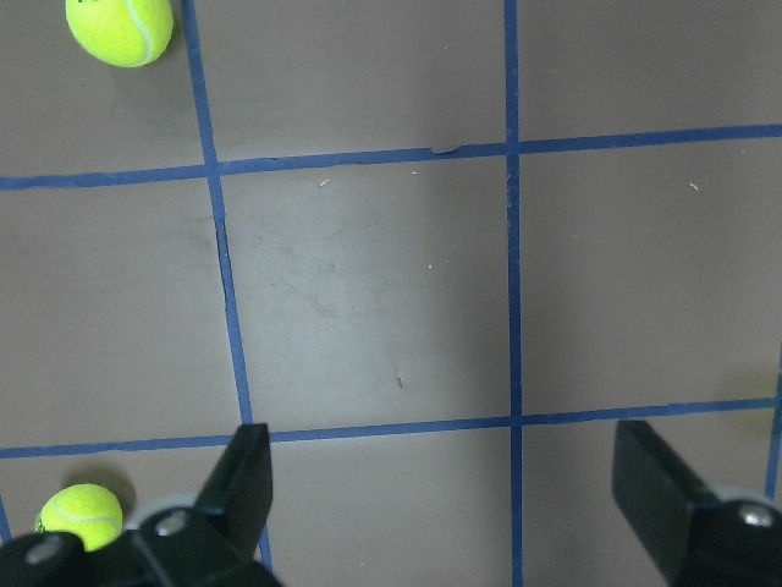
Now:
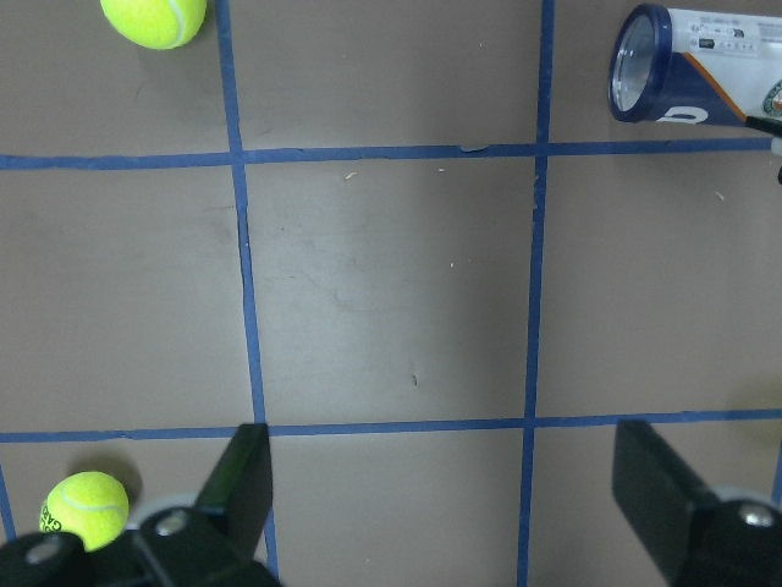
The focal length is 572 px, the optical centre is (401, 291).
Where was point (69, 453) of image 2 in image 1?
[62, 466]
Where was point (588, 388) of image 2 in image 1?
[573, 384]
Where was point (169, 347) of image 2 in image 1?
[155, 359]
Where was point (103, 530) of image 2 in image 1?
[96, 541]
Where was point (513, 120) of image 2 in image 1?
[483, 120]
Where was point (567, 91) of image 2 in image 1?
[535, 89]
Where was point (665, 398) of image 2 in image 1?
[651, 391]
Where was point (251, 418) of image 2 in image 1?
[239, 426]
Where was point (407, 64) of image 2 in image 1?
[374, 70]
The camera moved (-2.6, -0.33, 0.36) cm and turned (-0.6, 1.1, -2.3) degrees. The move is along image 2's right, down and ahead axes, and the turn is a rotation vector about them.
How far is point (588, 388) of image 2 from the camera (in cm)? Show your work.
Match in image 1: (573, 384)
Lens distortion: small
Without the rotation = (573, 384) rotated by (0.6, -1.1, 2.3) degrees = (557, 384)
Parallax in x = 557 − 588 = -31 px
Pixels from centre = 557 − 401 = 156 px
Depth = (focal length × move right − pixels from centre × move ahead) / parallax = (572 × (-2.6) − 156 × 0.36) / (-31) = (-1487.2 − 56.16) / (-31) = -1543.36 / (-31) = 49.8 cm
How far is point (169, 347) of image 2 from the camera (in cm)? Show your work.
Match in image 1: (155, 359)
Lens distortion: small
Without the rotation = (155, 359) rotated by (0.6, -1.1, 2.3) degrees = (140, 343)
Parallax in x = 140 − 169 = -29 px
Pixels from centre = 140 − 401 = -261 px
Depth = (focal length × move right − pixels from centre × move ahead) / parallax = (572 × (-2.6) − (-261) × 0.36) / (-29) = (-1487.2 − (-93.96)) / (-29) = -1393.24 / (-29) = 48.0 cm
